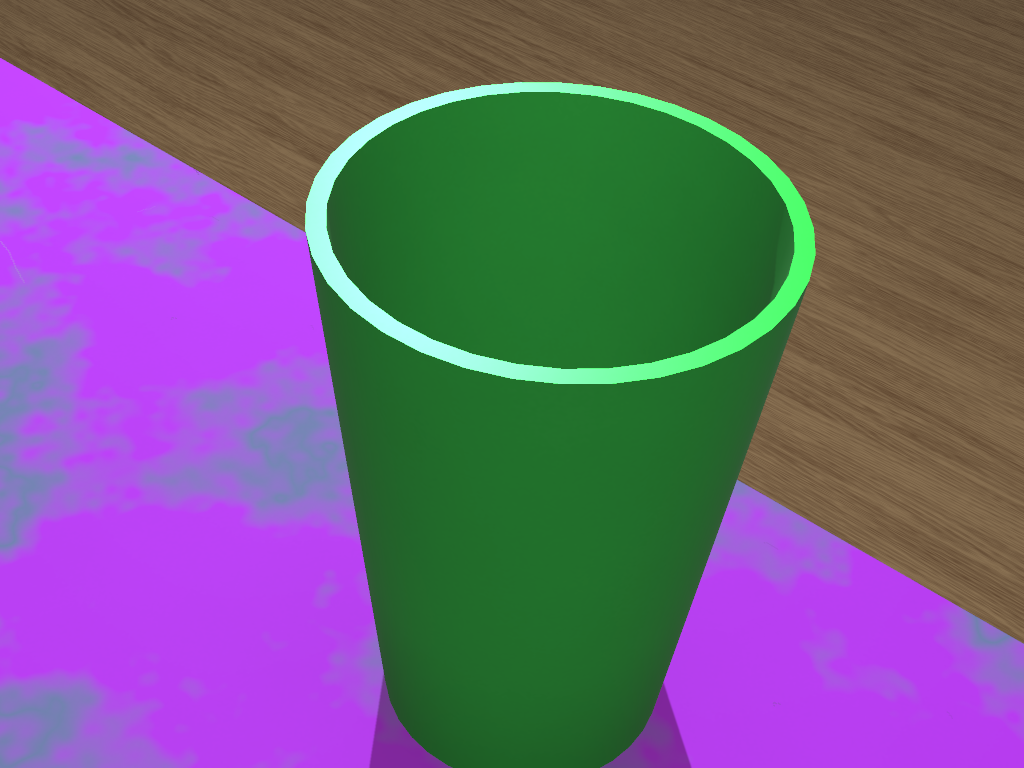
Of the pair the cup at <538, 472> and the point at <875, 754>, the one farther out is the point at <875, 754>.
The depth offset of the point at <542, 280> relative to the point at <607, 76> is -169.7 centimeters.
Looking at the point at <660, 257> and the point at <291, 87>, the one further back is the point at <291, 87>.
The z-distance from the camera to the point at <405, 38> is 201.9 centimeters.
